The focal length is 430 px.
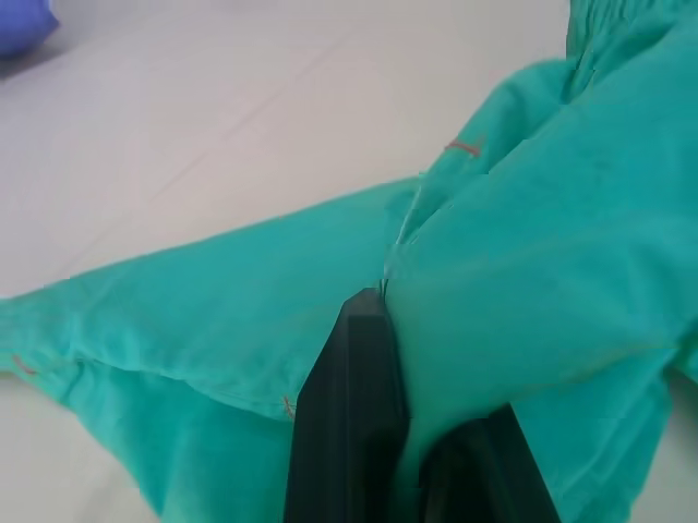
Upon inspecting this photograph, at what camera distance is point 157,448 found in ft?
0.453

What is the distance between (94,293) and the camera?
0.183 metres

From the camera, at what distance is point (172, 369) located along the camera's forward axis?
147 millimetres

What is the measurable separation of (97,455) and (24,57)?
373 mm

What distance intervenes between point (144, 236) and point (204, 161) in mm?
67

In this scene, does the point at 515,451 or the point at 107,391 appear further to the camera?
the point at 107,391

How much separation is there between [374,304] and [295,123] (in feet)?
0.773

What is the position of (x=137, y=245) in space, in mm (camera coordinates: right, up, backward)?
(-105, 8, -214)

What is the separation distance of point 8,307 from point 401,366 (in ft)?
0.637

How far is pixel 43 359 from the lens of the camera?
163 millimetres

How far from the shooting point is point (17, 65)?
1.189ft

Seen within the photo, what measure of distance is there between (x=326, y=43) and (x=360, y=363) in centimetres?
36.7

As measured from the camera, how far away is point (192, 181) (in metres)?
0.249

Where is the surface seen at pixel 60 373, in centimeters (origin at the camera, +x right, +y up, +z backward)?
(-11.0, -4.2, -16.2)

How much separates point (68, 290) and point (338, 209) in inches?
4.95

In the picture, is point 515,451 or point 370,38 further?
point 370,38

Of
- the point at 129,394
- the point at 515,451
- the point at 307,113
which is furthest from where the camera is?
the point at 307,113

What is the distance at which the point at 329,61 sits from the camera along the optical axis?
34.4 centimetres

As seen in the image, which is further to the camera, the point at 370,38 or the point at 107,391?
the point at 370,38

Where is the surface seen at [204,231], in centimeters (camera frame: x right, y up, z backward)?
(-7.3, 1.6, -21.7)

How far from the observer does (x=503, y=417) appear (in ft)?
0.207

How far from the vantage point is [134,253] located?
0.687ft

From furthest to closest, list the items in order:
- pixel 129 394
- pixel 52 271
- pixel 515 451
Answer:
pixel 52 271 → pixel 129 394 → pixel 515 451
